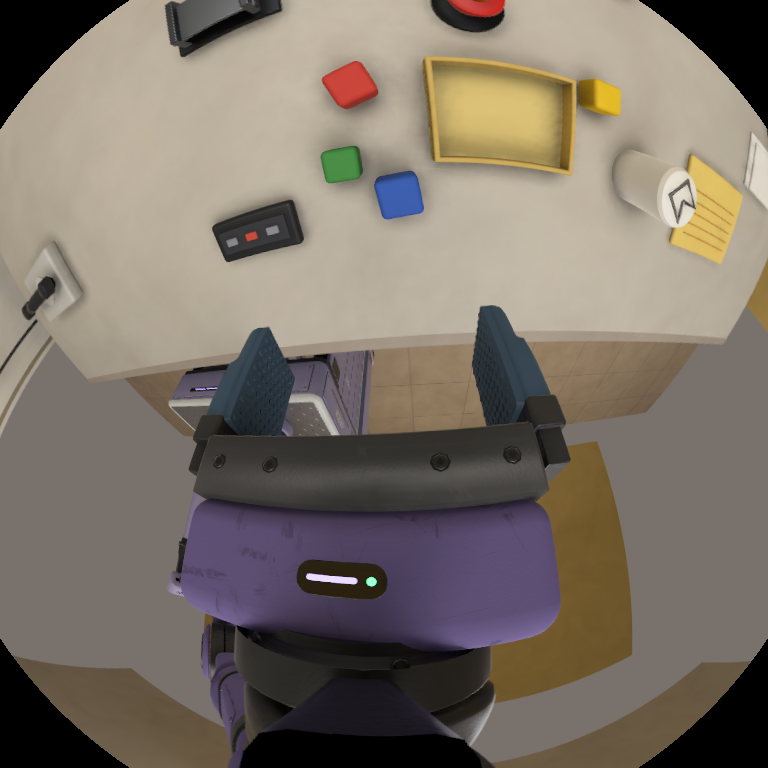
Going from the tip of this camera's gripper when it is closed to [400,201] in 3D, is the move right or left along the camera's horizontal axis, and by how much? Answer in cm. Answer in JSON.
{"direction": "right", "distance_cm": 2.6}

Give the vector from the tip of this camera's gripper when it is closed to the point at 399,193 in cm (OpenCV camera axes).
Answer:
(2.5, -23.3, 17.7)

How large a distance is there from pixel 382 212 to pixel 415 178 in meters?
0.067

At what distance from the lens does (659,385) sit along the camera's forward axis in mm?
2022

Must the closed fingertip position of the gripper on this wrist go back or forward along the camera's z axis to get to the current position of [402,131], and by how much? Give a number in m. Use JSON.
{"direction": "forward", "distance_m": 0.146}

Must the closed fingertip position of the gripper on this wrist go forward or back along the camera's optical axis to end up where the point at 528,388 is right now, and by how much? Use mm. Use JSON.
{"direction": "back", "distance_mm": 51}

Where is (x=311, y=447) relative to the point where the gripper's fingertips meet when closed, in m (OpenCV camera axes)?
(-0.015, 0.035, -0.061)

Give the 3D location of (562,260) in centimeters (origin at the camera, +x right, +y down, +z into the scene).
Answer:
(33.7, -23.3, 41.3)

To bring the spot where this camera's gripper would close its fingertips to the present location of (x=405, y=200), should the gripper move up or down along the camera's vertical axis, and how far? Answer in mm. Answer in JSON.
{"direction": "up", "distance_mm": 227}

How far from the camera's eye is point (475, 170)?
314 mm

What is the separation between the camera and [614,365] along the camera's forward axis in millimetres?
1844

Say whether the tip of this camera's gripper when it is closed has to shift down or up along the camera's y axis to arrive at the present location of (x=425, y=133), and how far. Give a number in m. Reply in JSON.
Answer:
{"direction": "up", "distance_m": 0.335}

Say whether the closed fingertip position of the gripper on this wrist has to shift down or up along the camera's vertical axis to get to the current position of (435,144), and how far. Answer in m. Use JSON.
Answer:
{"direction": "up", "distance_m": 0.290}

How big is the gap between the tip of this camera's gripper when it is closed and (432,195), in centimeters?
36.0

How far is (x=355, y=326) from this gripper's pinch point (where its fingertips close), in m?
0.452

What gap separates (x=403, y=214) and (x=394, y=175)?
6.1 cm

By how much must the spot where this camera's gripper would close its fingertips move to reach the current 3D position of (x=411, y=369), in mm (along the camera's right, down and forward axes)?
(201, -86, 1854)

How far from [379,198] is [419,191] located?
5.4 cm

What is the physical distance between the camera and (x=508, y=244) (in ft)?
1.334

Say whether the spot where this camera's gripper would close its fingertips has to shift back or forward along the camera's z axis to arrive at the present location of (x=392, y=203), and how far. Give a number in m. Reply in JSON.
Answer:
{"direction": "forward", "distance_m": 0.189}
